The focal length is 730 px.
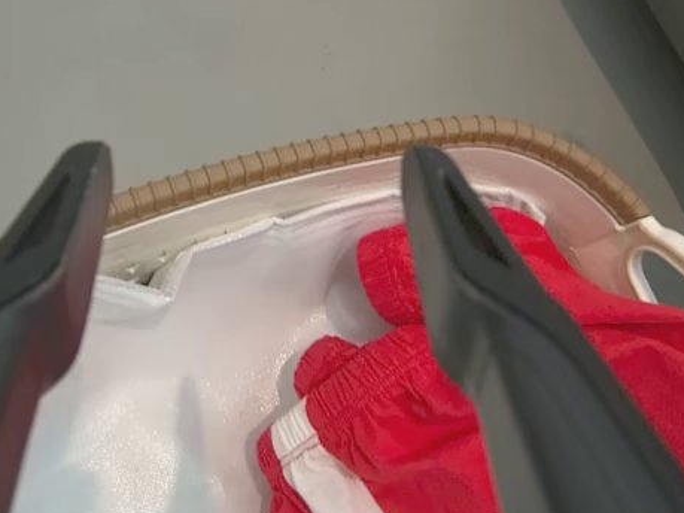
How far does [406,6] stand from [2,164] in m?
0.272

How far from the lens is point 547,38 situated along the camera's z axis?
495 mm

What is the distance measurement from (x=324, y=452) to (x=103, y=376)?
8.9 centimetres

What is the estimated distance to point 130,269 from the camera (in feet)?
0.862

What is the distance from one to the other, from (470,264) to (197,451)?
0.814 ft

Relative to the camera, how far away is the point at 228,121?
41.1cm

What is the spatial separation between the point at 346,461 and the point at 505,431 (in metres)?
0.209

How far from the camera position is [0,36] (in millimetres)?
382

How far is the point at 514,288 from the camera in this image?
84mm

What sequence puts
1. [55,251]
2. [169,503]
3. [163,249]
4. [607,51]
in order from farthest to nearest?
[607,51]
[169,503]
[163,249]
[55,251]

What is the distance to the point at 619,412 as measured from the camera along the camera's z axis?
2.88 inches

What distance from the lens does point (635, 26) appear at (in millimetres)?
518

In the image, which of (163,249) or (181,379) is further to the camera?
(181,379)

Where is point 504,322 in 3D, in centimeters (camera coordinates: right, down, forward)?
(1.7, 0.7, 8.1)

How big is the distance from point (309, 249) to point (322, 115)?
0.149 metres

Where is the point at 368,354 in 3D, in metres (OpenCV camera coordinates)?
(0.009, 0.034, 0.278)

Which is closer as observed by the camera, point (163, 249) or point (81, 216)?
point (81, 216)

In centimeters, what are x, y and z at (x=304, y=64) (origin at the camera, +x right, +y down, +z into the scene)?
(-2.1, -11.7, 43.5)

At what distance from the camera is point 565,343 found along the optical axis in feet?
0.258

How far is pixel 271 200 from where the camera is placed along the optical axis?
10.55 inches

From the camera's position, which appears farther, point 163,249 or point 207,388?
point 207,388

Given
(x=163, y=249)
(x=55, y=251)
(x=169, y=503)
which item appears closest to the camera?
(x=55, y=251)

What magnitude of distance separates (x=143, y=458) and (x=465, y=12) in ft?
1.127
